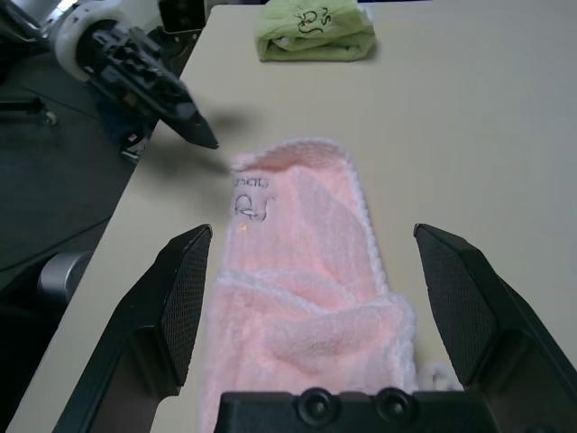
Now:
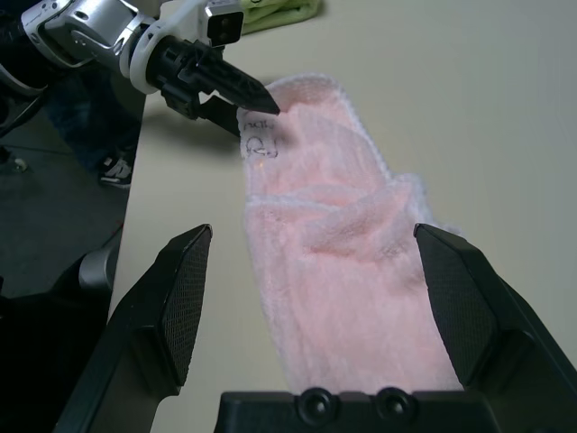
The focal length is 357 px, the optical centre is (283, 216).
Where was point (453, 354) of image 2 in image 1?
on the gripper
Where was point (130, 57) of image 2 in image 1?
moved
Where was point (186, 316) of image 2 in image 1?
on the gripper
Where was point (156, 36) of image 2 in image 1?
moved
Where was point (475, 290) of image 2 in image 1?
on the gripper
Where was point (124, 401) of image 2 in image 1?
on the gripper
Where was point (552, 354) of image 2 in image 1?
on the gripper
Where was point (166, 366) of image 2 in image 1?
on the gripper
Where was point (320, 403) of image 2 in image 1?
on the gripper
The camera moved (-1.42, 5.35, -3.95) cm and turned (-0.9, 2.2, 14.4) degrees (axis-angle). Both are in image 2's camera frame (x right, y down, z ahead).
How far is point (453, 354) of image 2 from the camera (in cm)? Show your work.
Same point in image 1: it moves with the camera, so can't triangulate
Estimated depth ≈ 9.1 cm
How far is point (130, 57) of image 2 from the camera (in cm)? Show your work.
Same point in image 1: it moved, so can't triangulate
Estimated depth ≈ 30.2 cm
